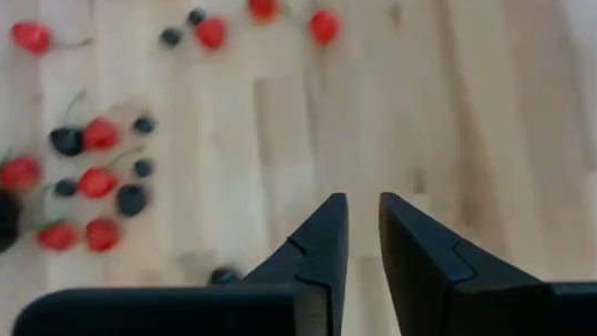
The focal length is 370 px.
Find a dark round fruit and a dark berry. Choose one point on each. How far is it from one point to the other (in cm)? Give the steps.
Dark round fruit: pixel (64, 136), depth ≈ 28.2 cm
Dark berry: pixel (196, 16), depth ≈ 30.3 cm
Gap in the image plane ≈ 13.8 cm
Depth gap = 30.3 - 28.2 = 2.1 cm
Total distance = √(gap in the image plane² + depth gap²) = √(13.8² + 2.1²) = 14.0 cm
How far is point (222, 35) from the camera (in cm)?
29.7
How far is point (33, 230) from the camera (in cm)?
29.2
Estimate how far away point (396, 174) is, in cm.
30.0
